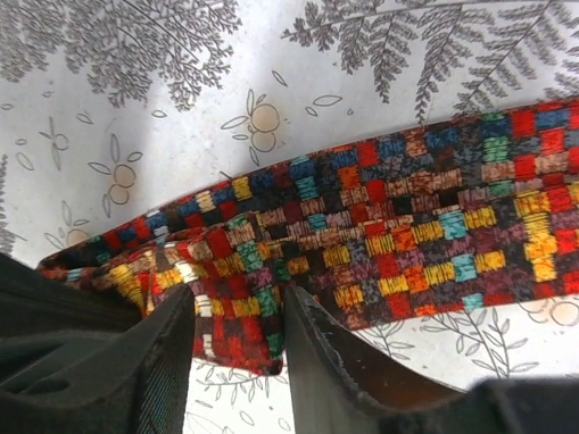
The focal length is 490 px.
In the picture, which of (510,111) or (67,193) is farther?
(67,193)

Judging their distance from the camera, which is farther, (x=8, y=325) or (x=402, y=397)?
(x=8, y=325)

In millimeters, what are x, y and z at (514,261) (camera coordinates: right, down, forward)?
(66, 14, 152)

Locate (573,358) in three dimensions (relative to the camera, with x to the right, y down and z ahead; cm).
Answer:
(9.0, 4.5, 16.3)

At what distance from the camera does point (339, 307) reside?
16.1 cm

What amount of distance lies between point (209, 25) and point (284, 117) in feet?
0.14

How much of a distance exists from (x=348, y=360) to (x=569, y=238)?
0.09m

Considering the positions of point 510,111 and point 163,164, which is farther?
point 163,164

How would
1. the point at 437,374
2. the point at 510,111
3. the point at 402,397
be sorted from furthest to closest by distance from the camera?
the point at 437,374 > the point at 510,111 > the point at 402,397

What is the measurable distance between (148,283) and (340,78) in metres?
0.09

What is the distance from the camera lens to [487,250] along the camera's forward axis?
152mm

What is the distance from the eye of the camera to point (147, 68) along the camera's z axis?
0.585ft

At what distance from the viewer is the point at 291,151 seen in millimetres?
172

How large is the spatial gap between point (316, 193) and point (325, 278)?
0.097 ft

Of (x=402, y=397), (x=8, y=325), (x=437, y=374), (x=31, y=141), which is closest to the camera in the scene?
(x=402, y=397)

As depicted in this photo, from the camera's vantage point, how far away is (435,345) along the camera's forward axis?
173 millimetres

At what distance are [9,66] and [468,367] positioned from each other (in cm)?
20.8

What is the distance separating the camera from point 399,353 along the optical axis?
0.18 meters

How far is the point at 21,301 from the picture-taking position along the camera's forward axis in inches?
5.14

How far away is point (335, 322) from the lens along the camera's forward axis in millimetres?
112

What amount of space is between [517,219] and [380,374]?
8.9 centimetres

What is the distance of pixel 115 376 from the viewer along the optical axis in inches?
3.02

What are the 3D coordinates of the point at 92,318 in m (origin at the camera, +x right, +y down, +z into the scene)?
(-0.064, 0.033, 0.154)
